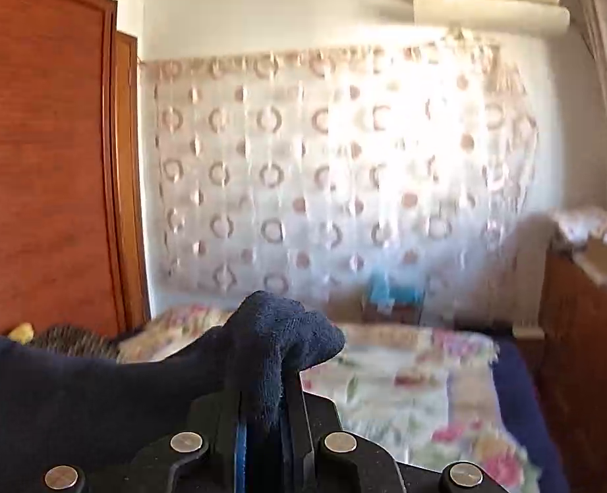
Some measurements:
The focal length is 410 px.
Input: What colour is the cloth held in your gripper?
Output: Dark navy blue
Input: What depth would a depth sensor at the camera report for the surface at (316, 210)?
Output: 2.31 m.
Input: Tell me how far into the scene the floral bed @ (403, 378) sits, measured from the camera.
Output: 1.40 m.
Input: What distance separates the surface at (584, 122) from the camera?
Output: 1.93 m.
Input: Find the real distance, not the image one, between the surface at (584, 122) and the floral bed @ (403, 378).
Output: 1.86 m.
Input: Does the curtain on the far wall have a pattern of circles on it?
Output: Yes, it does
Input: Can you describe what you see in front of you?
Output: A gripper holds a dark cloth in a bedroom, with a flower-patterned bed ahead, a sunlit patterned curtain on the far wall and wooden furniture on both sides.
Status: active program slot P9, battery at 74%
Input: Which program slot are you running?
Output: P9
